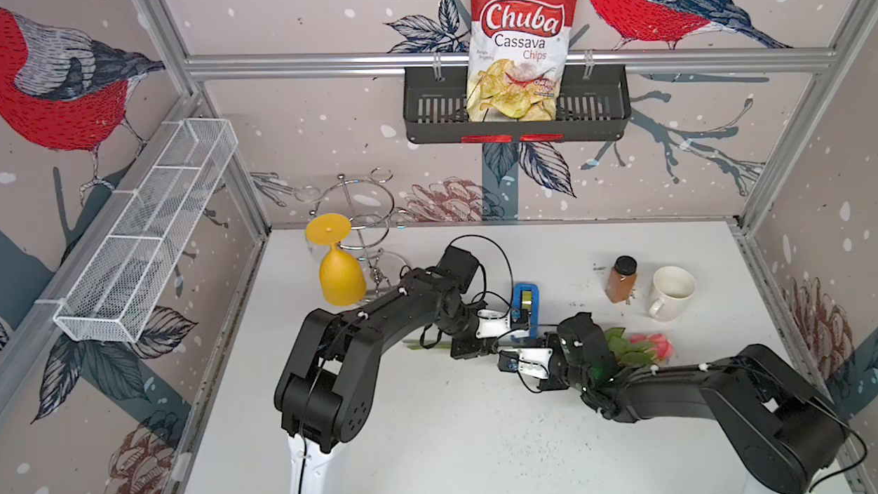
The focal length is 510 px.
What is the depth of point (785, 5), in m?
0.893
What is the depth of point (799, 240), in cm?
110.0
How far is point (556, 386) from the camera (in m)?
0.887
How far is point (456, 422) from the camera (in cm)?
91.5
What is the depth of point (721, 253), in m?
1.191
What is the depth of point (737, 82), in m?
1.005
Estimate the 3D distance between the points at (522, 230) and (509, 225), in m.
0.036
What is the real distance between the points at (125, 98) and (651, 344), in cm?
99.4
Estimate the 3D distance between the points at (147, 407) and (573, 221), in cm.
95.9
